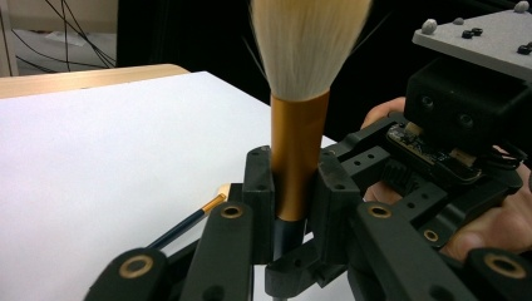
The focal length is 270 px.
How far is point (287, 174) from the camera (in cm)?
8.9
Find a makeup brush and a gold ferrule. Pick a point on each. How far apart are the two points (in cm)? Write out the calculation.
Makeup brush: at (308, 29), depth ~ 6.3 cm
Gold ferrule: at (297, 116), depth ~ 7.7 cm
Gap in the image plane ~ 1.8 cm
Depth gap = 7.7 - 6.3 = 1.4 cm
Distance = sqrt(gap in the image plane**2 + depth gap**2) = sqrt(1.8**2 + 1.4**2) = 2.3 cm
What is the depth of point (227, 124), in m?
0.449
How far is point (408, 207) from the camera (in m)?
0.126
